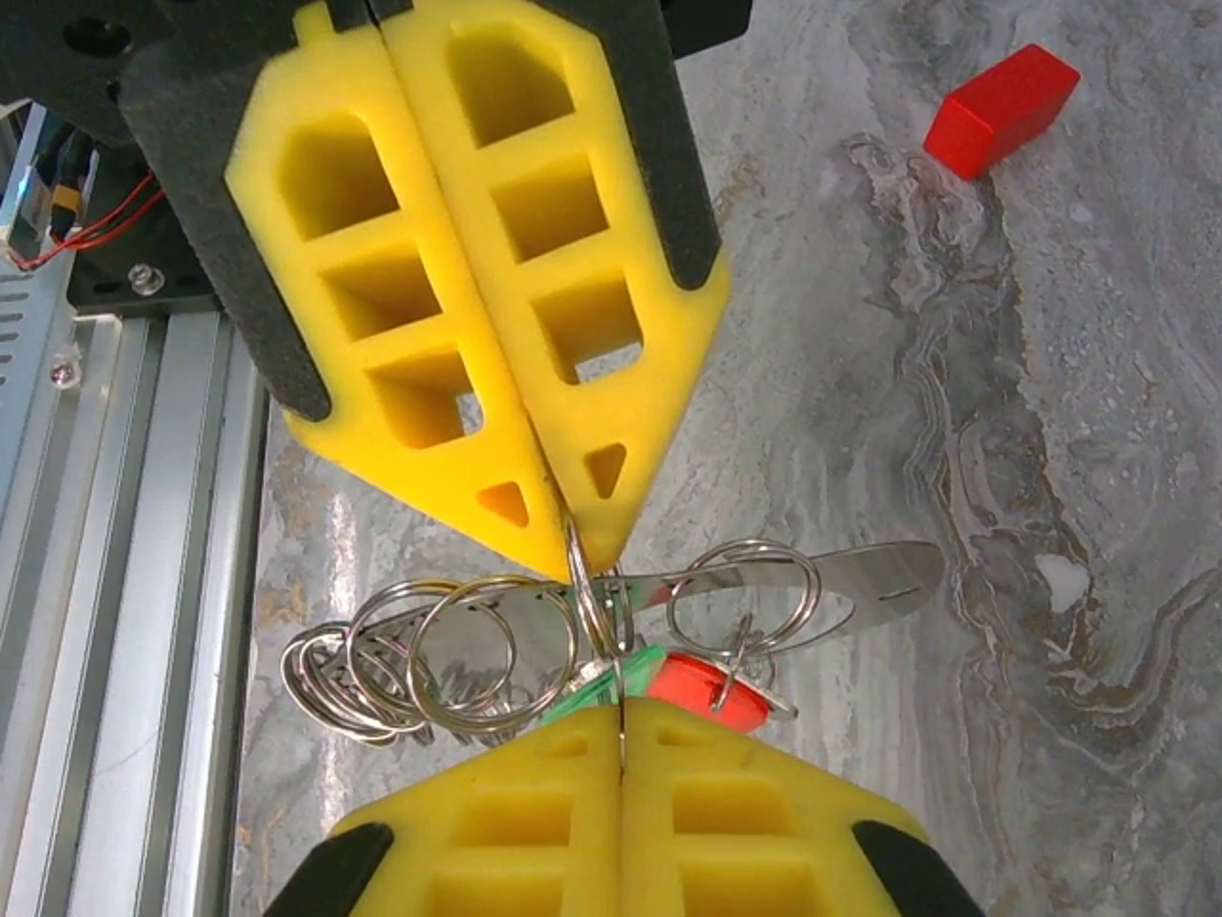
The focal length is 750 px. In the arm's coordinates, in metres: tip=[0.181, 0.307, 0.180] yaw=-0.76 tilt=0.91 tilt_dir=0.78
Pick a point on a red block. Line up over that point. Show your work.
Red block: at (1012, 104)
Going straight down, the gripper lands at: (609, 799)
Error right in the picture ≈ 0.183 m
Error up in the picture ≈ 0.275 m
Picture right, in the arm's axes = (cos(yaw), sin(yaw)) = (cos(-0.76), sin(-0.76)) = (0.725, -0.689)
Picture up, in the arm's axes = (-sin(yaw), cos(yaw)) = (0.689, 0.725)
Move = error right * picture right + error up * picture up = 0.183 * (0.725, -0.689) + 0.275 * (0.689, 0.725) = (0.322, 0.073) m
Goal = tip + move = (0.181, 0.307) + (0.322, 0.073) = (0.503, 0.380) m
Distance to move = sqrt(0.322^2 + 0.073^2) = 0.330 m
Lined up to begin with (within 0.02 m)? 0.330 >= 0.02, so no
